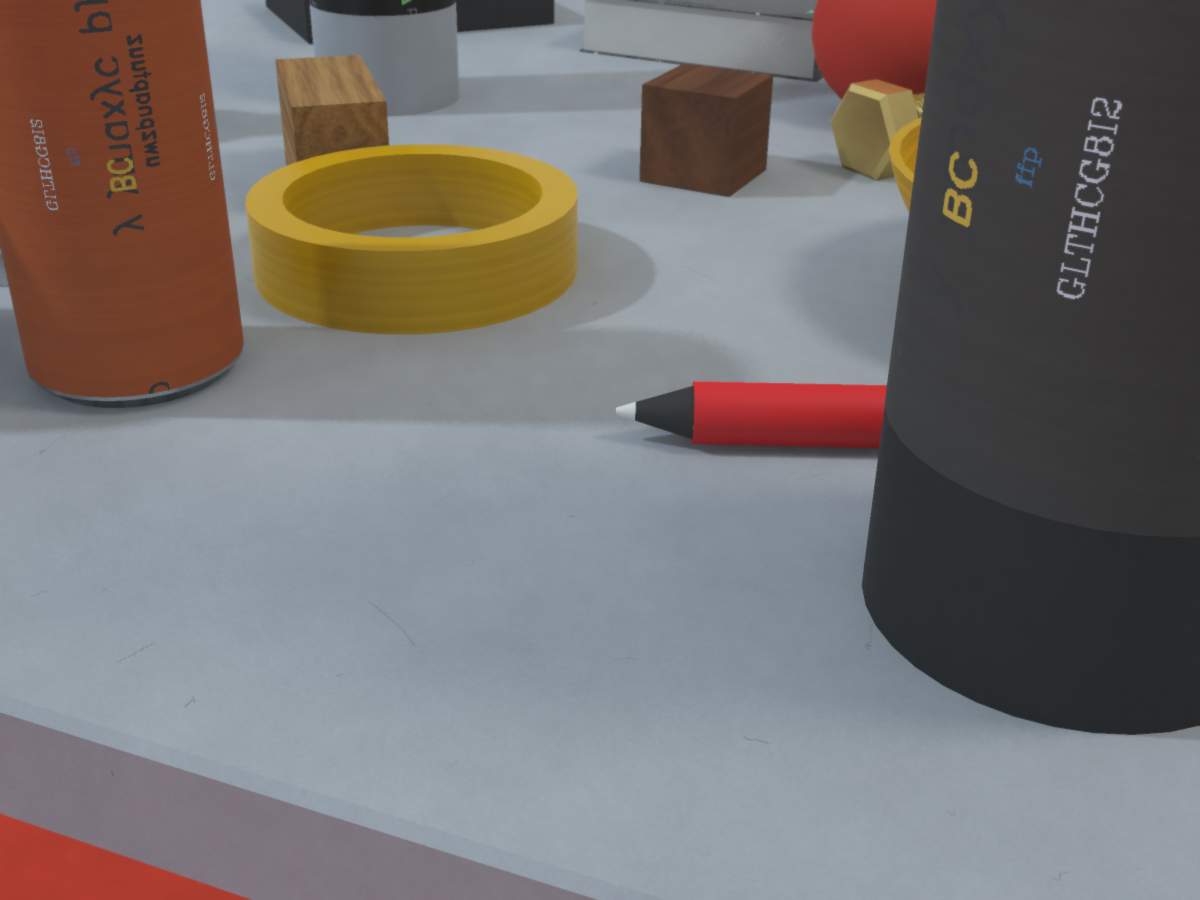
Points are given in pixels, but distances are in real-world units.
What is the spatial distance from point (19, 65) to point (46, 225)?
35 millimetres

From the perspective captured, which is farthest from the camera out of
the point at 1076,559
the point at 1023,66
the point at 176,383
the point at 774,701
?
the point at 176,383

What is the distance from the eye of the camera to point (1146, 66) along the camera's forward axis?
18.0 centimetres

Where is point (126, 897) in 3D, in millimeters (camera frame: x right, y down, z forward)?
(-417, 394, 1195)

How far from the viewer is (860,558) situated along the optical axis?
27.7cm

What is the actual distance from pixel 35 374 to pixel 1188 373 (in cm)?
25.9

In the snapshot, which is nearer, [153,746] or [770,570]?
[153,746]

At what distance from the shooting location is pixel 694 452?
0.31m

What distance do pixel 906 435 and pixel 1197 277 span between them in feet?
0.19

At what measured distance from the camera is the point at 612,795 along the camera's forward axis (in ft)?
0.71

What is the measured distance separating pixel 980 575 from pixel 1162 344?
51 mm

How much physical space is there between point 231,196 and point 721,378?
0.21 m

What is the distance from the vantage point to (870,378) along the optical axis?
35.0 centimetres

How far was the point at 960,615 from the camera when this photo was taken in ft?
0.77

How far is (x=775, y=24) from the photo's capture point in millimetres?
614

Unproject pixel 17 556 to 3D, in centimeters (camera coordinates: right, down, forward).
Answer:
(-11.7, 2.1, 27.3)

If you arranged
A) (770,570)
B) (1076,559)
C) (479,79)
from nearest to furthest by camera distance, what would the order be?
1. (1076,559)
2. (770,570)
3. (479,79)

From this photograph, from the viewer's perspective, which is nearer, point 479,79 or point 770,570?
point 770,570

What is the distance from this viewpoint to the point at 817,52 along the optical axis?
549 millimetres

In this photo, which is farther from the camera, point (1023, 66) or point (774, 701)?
point (774, 701)

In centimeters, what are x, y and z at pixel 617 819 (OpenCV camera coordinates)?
(0.3, 5.8, 21.2)

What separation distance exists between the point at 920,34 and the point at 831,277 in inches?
6.20

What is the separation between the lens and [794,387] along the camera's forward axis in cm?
31.2
